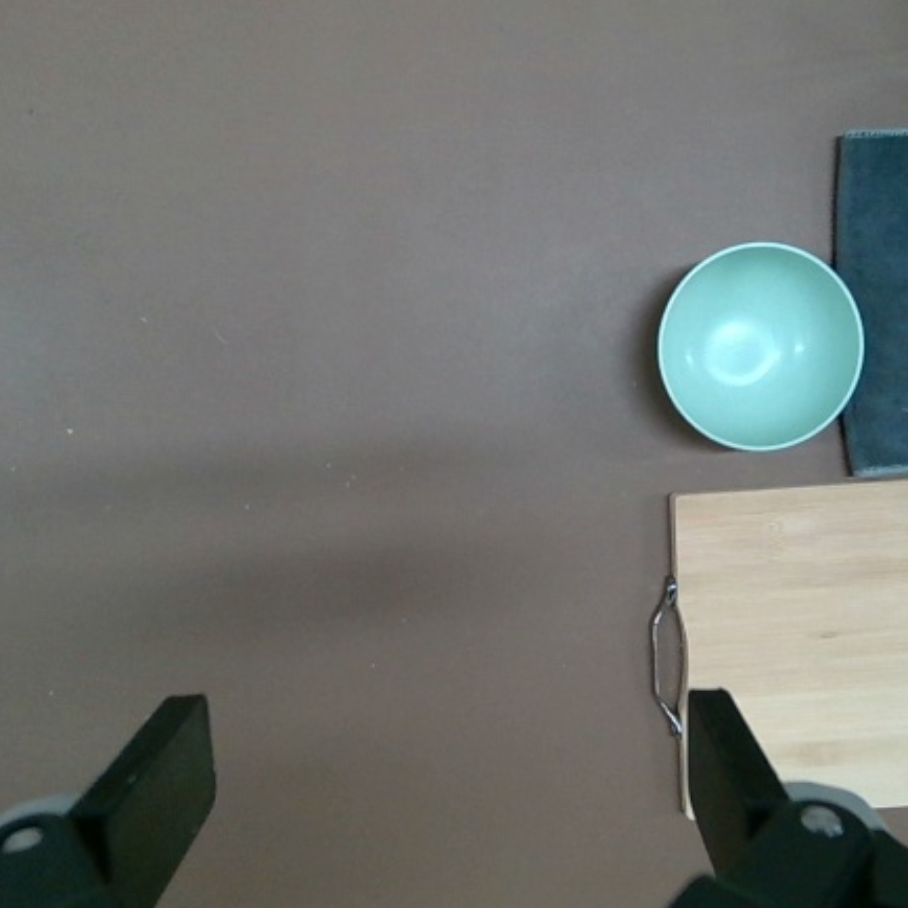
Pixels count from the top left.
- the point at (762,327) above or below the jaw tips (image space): above
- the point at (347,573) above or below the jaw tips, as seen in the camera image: above
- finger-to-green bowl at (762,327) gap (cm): 45.0
